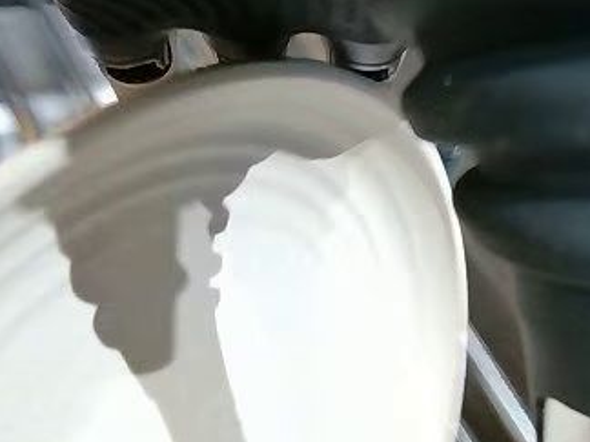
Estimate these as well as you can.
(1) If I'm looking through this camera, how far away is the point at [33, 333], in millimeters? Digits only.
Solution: 127
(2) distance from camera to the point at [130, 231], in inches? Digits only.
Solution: 5.4
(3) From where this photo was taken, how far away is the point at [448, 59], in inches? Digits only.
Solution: 3.0
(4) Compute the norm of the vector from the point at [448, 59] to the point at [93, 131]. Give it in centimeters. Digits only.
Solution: 6.4
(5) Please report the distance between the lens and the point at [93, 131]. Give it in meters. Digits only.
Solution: 0.108
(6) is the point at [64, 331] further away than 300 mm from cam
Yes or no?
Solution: no
